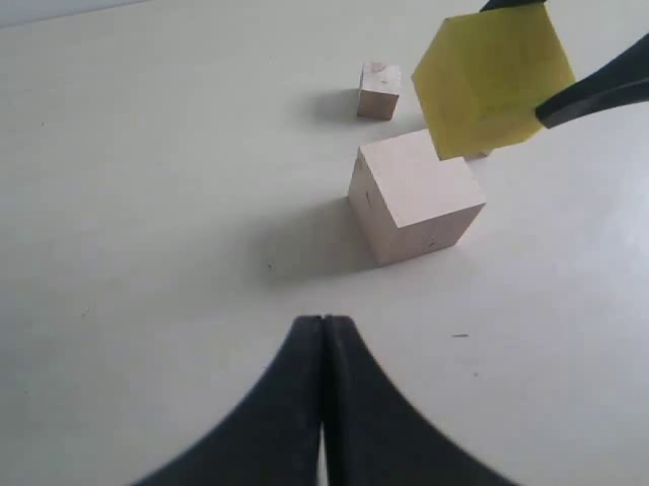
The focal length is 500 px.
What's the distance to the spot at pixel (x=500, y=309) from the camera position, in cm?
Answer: Approx. 43.3 centimeters.
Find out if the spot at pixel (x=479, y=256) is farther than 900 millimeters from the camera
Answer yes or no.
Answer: No.
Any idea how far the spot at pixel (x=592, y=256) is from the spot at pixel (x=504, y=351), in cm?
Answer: Approx. 13.5 centimeters.
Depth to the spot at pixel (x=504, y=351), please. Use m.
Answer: Approx. 0.415 meters.
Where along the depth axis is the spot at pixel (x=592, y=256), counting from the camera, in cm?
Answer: Approx. 46.6 centimeters.
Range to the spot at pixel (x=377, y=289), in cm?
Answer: Approx. 43.2 centimeters.
